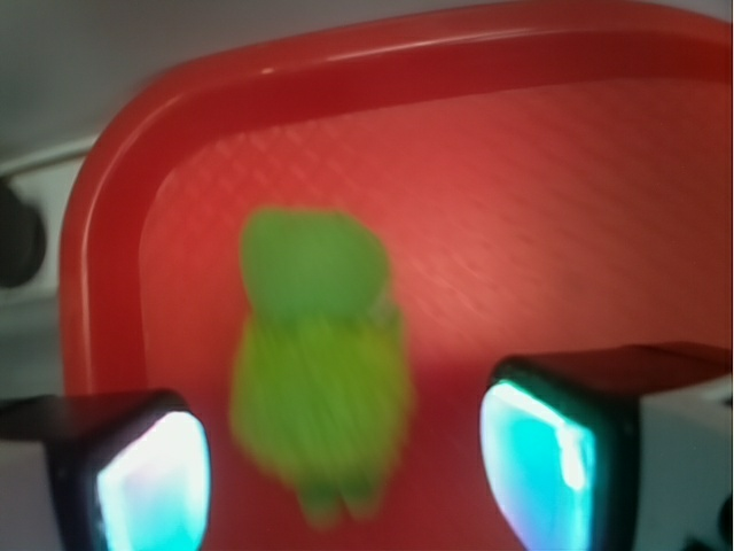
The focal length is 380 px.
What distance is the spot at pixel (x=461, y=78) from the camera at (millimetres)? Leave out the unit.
101

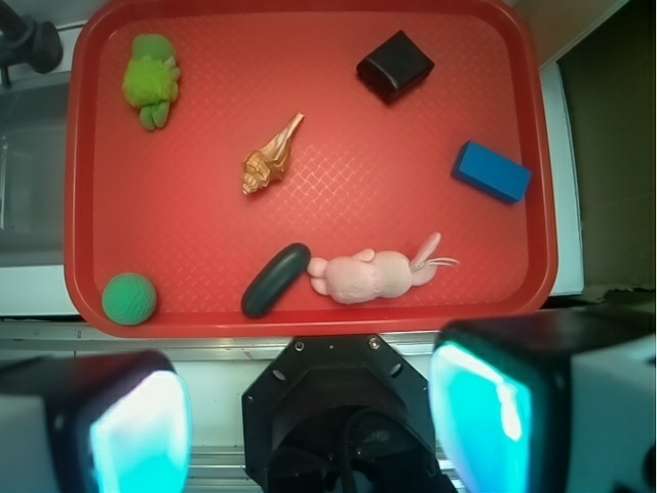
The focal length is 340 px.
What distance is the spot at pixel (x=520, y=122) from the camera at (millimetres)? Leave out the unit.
281

